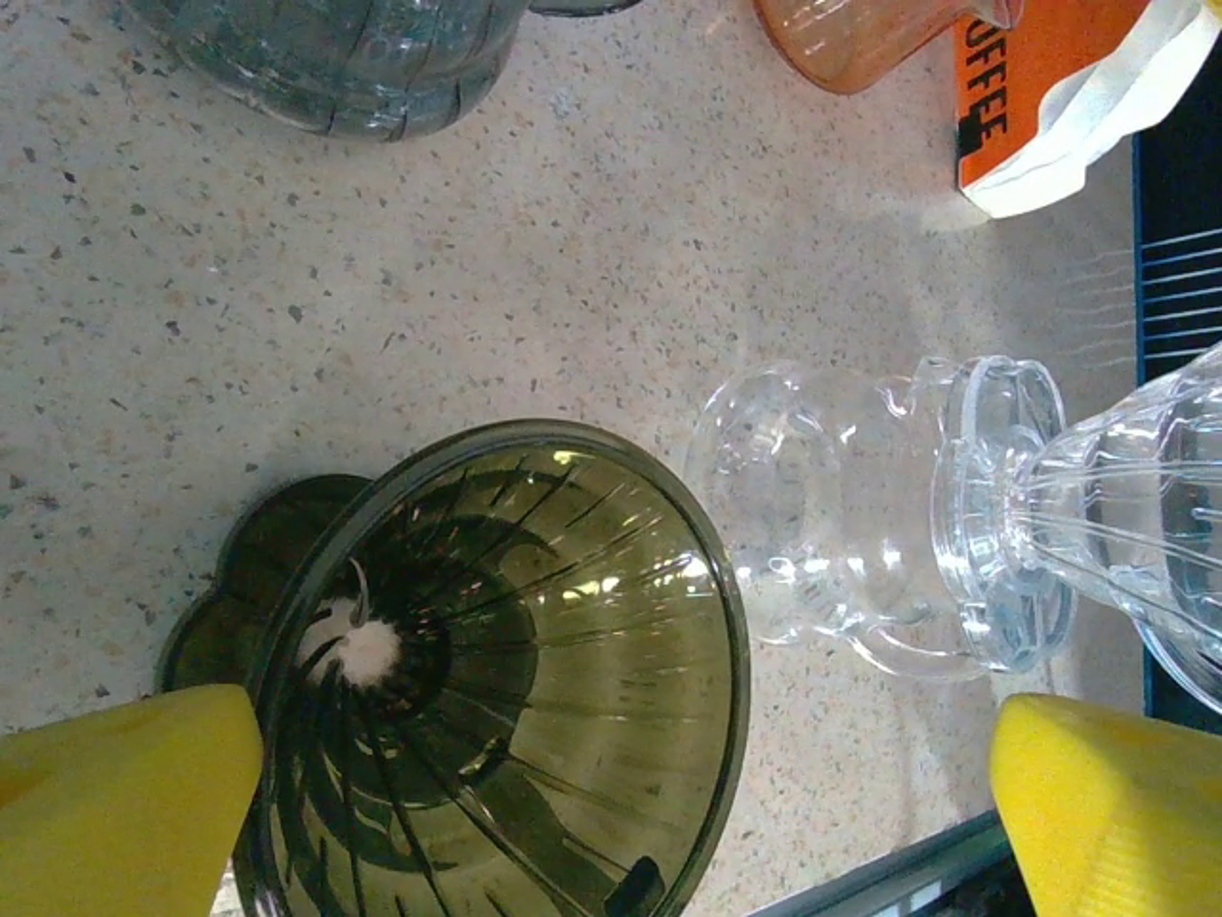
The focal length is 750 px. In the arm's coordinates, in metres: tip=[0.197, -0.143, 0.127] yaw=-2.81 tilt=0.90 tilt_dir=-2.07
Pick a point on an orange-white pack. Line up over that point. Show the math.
Orange-white pack: at (1089, 71)
Going straight down, the gripper lands at: (302, 631)
Offset right in the image ≈ 0.350 m
Offset up in the image ≈ 0.253 m
Image right, in the arm's axes = (cos(yaw), sin(yaw)) = (cos(-2.81), sin(-2.81)) = (-0.946, -0.326)
Image up, in the arm's axes = (-sin(yaw), cos(yaw)) = (0.326, -0.946)
Move = offset right · image right + offset up · image up = 0.350 · (-0.946, -0.326) + 0.253 · (0.326, -0.946) = (-0.249, -0.353) m
New position = tip + move = (0.197, -0.143) + (-0.249, -0.353) = (-0.052, -0.496) m
Distance to move = √((-0.249)² + (-0.353)²) = 0.432 m
Already lined up (within 0.02 m)? 0.432 ≥ 0.02, so no
